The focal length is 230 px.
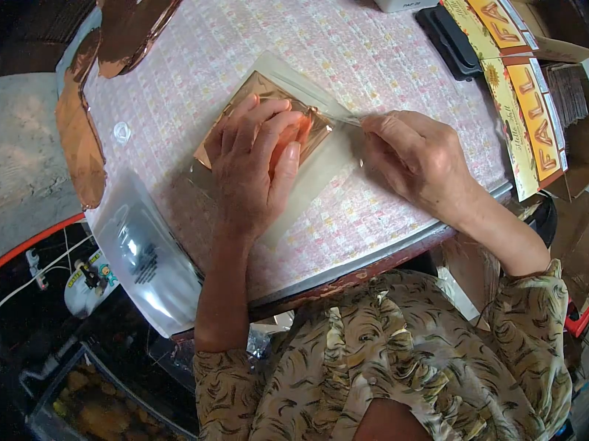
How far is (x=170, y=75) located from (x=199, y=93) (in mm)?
73

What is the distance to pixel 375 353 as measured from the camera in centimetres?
20.4

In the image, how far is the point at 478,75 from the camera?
0.544 ft

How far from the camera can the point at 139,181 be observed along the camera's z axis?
0.303 meters

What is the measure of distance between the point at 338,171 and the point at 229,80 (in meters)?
0.181

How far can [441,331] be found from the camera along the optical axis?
0.193 m

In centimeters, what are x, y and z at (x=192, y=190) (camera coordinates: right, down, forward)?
(-14.4, -4.2, 29.7)

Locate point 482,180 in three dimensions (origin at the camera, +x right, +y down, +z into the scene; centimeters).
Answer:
(24.3, -5.3, 21.6)

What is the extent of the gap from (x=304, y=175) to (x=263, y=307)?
8.00 inches

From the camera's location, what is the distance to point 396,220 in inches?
10.18

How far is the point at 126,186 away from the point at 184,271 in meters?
0.178

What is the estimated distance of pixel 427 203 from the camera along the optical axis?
171 mm

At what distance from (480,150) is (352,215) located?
19.6 centimetres

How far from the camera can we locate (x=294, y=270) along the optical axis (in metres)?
0.302

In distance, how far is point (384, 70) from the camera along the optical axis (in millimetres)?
205

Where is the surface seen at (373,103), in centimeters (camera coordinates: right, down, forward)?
(8.8, -13.4, 22.3)

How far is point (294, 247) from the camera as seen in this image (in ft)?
0.963

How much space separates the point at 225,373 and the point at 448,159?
0.336 meters
